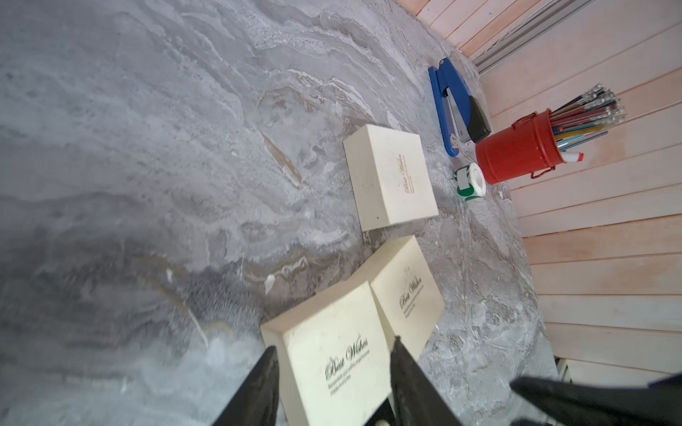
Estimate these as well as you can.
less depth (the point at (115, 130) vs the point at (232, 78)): point at (115, 130)
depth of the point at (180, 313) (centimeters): 14.0
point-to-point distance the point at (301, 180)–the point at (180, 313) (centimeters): 12.4
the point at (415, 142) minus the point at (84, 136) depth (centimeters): 13.9
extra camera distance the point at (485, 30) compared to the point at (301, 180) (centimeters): 33.6
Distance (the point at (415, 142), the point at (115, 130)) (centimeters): 25.6
